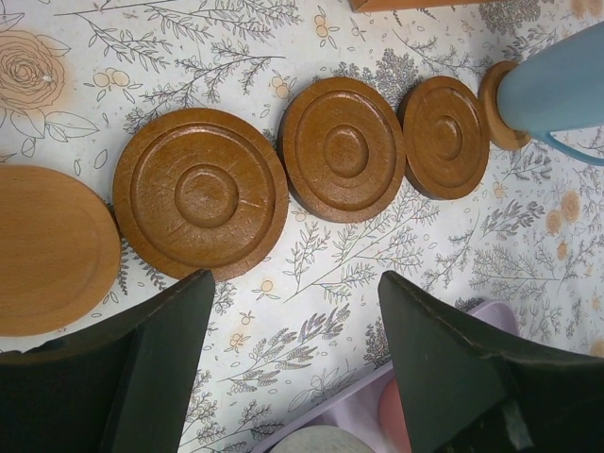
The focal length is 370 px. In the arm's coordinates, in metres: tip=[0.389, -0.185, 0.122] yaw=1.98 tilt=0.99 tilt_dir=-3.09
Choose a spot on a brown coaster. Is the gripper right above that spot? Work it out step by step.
Brown coaster: pixel (200, 183)
Going straight down, the gripper lands at: (224, 263)
Gap right in the picture ≈ -0.015 m
Gap up in the picture ≈ 0.050 m
Picture right, in the arm's axes = (cos(yaw), sin(yaw)) = (cos(1.98), sin(1.98)) = (-0.398, 0.917)
Picture up, in the arm's axes = (-sin(yaw), cos(yaw)) = (-0.917, -0.398)
Move = gap right * picture right + gap up * picture up = -0.015 * (-0.398, 0.917) + 0.050 * (-0.917, -0.398) = (-0.040, -0.034) m
New position = tip + move = (0.389, -0.185) + (-0.040, -0.034) = (0.349, -0.219) m
Length of the move = sqrt((-0.040)^2 + (-0.034)^2) = 0.052 m
Lined up (within 0.02 m)? 0.052 >= 0.02, so no
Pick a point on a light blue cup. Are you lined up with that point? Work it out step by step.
Light blue cup: pixel (552, 93)
Going straight down, the gripper lands at: (224, 263)
Gap right in the picture ≈ 0.262 m
Gap up in the picture ≈ 0.139 m
Picture right, in the arm's axes = (cos(yaw), sin(yaw)) = (cos(1.98), sin(1.98)) = (-0.398, 0.917)
Picture up, in the arm's axes = (-sin(yaw), cos(yaw)) = (-0.917, -0.398)
Move = gap right * picture right + gap up * picture up = 0.262 * (-0.398, 0.917) + 0.139 * (-0.917, -0.398) = (-0.232, 0.185) m
New position = tip + move = (0.389, -0.185) + (-0.232, 0.185) = (0.157, 0.000) m
Length of the move = sqrt((-0.232)^2 + 0.185^2) = 0.297 m
Lined up (within 0.02 m)? 0.297 >= 0.02, so no
